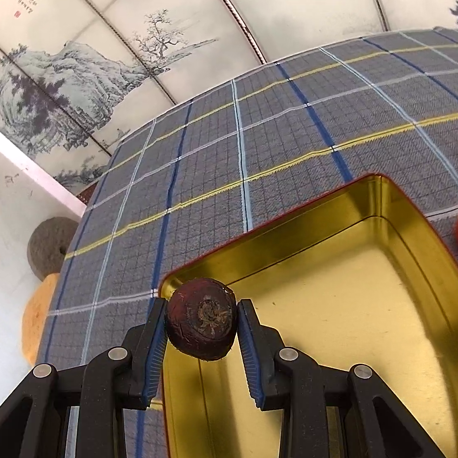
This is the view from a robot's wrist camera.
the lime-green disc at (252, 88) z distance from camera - not in frame
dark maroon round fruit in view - yep
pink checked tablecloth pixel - pink checked tablecloth not found
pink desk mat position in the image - no pink desk mat in this image
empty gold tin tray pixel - (345, 299)
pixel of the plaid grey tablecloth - (283, 125)
